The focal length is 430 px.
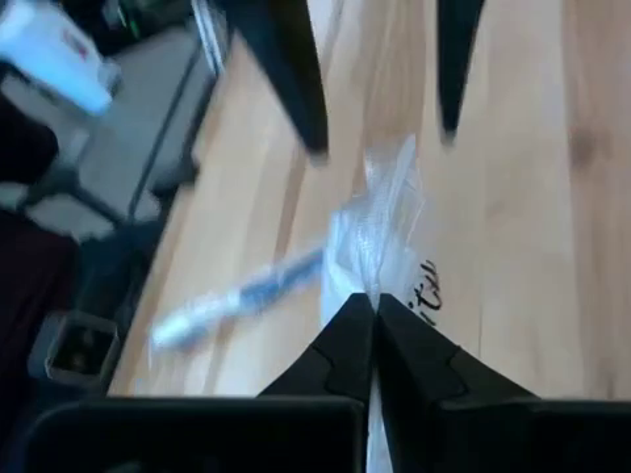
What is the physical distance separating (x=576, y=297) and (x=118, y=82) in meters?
2.92

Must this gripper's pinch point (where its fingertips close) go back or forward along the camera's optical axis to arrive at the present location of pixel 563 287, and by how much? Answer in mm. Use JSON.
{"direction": "forward", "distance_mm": 92}

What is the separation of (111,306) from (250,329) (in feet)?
0.44

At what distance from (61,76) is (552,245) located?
271.0 cm

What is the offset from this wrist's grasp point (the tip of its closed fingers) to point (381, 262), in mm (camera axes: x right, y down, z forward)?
(5, -11, 14)

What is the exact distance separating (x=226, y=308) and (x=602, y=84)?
0.905 feet

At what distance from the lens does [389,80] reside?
1.079 ft

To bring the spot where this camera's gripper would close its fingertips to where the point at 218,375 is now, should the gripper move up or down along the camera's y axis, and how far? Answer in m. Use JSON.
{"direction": "down", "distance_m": 0.074}

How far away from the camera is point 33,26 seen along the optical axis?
2145mm

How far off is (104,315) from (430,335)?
327mm

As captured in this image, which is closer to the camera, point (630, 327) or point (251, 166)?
point (630, 327)

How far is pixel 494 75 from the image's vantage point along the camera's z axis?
27.9 cm

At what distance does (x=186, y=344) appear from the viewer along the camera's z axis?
31.5 cm

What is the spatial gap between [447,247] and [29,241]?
0.67 metres

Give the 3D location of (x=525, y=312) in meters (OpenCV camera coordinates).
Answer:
(0.103, 0.037, 0.205)

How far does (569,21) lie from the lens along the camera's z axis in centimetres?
26.7

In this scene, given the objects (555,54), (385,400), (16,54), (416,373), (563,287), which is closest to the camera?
(416,373)

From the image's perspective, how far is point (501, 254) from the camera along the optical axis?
224 millimetres

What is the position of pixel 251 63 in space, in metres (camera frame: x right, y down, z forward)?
(-0.066, -0.181, 0.447)

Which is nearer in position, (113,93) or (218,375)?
(218,375)

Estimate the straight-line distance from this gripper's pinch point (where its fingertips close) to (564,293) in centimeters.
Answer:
14.0

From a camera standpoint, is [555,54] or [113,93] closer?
[555,54]

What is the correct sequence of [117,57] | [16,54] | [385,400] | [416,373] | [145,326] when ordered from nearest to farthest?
[416,373]
[385,400]
[145,326]
[117,57]
[16,54]

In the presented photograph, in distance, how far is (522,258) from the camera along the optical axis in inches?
8.55

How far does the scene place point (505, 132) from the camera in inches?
10.07

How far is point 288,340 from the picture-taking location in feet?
0.89

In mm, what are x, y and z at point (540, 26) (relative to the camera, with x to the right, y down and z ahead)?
(151, -140, 277)
